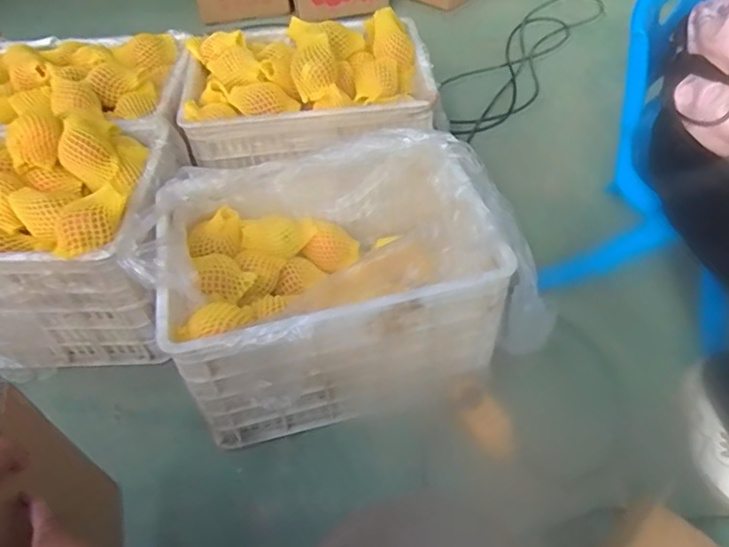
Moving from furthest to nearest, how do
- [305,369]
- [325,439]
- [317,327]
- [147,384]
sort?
[147,384]
[325,439]
[305,369]
[317,327]

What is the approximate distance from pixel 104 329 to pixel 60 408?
15.5cm

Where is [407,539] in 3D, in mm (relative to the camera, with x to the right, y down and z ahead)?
(30, 186, 407)

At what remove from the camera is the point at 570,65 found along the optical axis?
1.400 meters

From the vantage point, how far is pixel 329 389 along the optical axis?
867 millimetres

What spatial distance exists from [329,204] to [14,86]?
73.3 cm

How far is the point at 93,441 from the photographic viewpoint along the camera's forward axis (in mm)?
956

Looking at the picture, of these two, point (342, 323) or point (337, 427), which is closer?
point (342, 323)

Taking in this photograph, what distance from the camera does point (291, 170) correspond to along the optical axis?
36.83 inches

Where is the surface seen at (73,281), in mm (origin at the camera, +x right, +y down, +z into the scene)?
(-440, 11, 878)

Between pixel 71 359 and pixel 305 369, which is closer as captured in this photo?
pixel 305 369

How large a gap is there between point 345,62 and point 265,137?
239mm

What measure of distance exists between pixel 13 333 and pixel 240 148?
50.2cm

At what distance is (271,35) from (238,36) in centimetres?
10.0

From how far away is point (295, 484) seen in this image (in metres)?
0.877

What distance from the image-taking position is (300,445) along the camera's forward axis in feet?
2.995

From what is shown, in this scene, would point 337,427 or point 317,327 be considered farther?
point 337,427

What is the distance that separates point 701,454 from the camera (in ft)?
2.709

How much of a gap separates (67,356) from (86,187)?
1.029 ft

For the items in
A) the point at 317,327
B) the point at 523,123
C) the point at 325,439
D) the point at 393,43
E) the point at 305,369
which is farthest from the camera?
the point at 523,123

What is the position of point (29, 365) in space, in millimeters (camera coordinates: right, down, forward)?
(-609, 167, 1057)

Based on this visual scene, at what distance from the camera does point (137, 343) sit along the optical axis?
3.297 feet

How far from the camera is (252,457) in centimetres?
91.6
